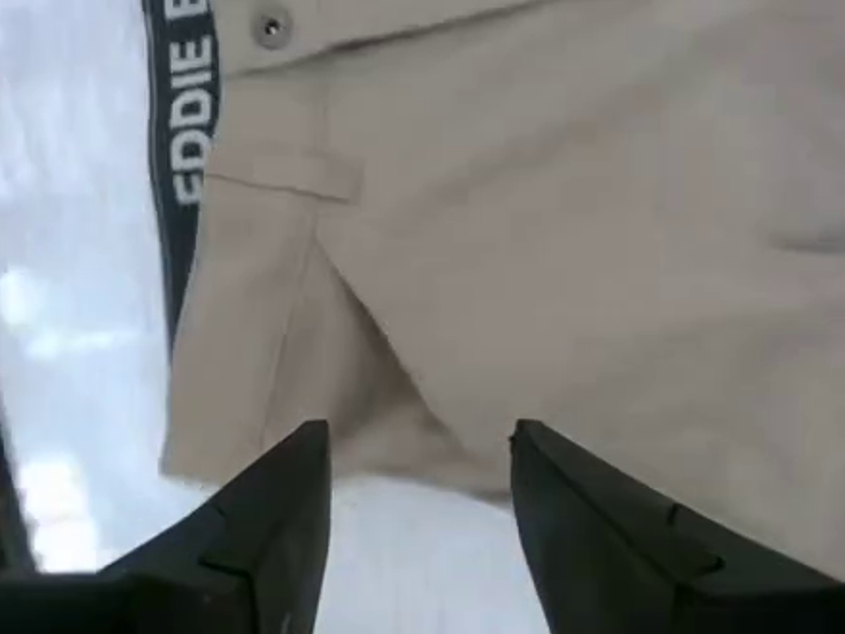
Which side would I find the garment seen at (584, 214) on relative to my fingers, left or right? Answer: right
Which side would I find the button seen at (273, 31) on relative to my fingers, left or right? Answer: left
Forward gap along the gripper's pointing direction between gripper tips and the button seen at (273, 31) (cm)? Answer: 20.2
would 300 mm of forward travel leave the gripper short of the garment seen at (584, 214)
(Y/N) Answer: N
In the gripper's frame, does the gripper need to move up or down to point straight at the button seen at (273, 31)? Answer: up
